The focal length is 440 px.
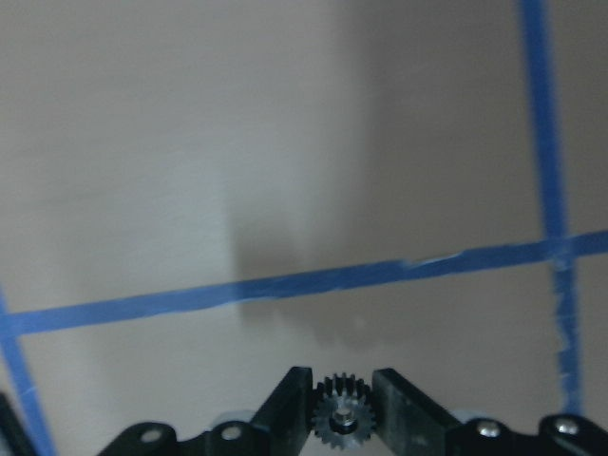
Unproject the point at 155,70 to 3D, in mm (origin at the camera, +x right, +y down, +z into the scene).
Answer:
(-59, -60, 169)

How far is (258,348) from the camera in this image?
0.192 meters

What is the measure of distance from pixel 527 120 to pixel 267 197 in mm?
106

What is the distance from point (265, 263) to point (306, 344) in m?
0.040

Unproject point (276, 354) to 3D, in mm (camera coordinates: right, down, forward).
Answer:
(-14, 56, 192)

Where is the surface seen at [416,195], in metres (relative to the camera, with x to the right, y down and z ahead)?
(0.044, -0.013, 0.177)

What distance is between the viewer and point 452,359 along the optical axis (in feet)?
0.629

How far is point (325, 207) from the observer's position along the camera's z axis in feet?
0.586

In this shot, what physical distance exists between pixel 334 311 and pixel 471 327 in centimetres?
5.9

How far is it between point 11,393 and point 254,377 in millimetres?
109

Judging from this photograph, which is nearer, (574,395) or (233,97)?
(233,97)

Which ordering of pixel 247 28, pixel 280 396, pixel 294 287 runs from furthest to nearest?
pixel 294 287
pixel 247 28
pixel 280 396

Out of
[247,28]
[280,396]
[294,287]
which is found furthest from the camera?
[294,287]

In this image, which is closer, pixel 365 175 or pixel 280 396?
pixel 280 396

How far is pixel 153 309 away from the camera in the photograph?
0.188 metres

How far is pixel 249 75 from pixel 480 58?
3.47 inches

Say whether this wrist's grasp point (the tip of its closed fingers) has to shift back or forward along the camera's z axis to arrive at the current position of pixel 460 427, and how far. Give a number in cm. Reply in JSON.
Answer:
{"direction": "back", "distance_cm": 5.1}

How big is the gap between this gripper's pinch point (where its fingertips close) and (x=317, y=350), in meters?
0.032

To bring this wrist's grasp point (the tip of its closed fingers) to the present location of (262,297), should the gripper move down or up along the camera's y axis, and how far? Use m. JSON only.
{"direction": "up", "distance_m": 0.028}

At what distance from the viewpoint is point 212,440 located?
4.10 inches

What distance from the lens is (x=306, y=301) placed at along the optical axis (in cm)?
18.7

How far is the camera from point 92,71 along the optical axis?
0.169 metres

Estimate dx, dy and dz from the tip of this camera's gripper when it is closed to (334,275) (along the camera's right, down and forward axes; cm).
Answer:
(-0.1, -3.8, 2.4)

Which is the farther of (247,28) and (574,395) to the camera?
(574,395)

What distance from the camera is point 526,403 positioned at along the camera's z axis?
0.196 meters

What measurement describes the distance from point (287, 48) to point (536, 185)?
112 mm

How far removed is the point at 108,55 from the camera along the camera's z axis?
0.550 feet
